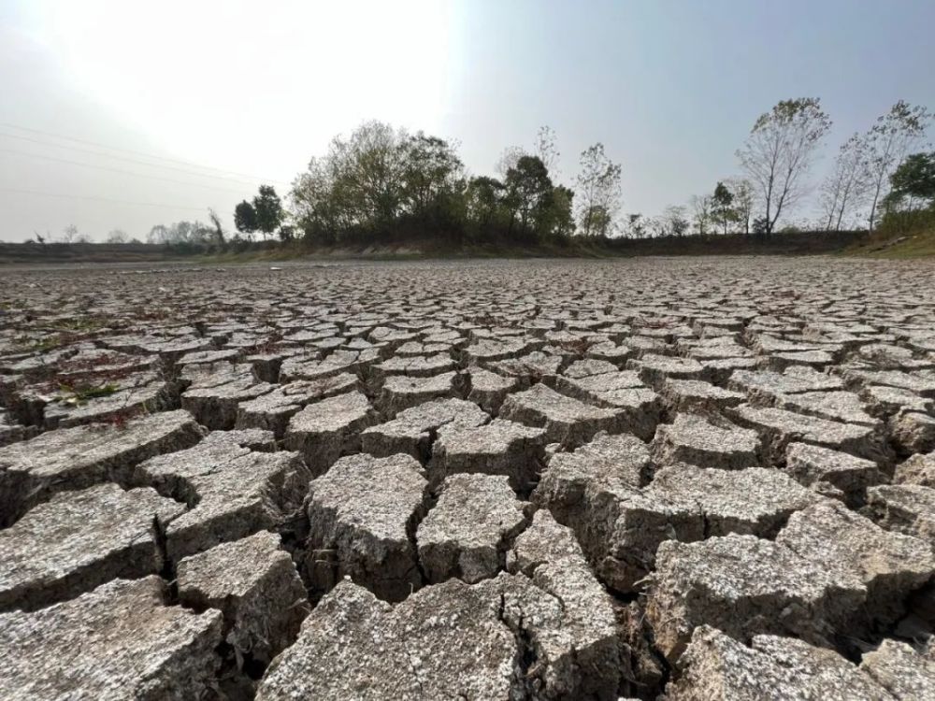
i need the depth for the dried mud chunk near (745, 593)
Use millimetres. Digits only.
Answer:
435
